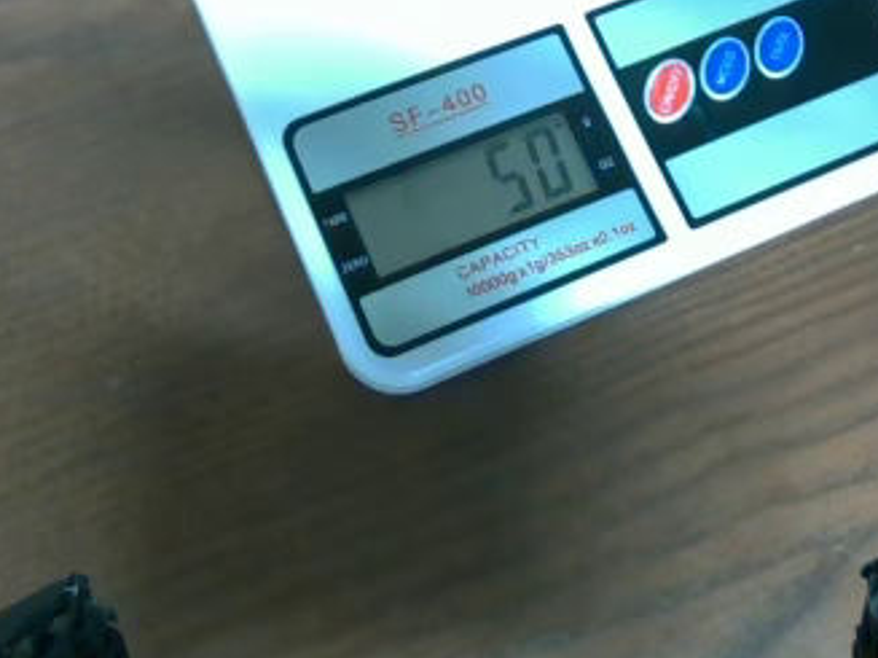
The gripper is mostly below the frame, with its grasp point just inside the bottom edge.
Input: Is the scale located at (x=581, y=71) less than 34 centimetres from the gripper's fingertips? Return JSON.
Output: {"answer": true}
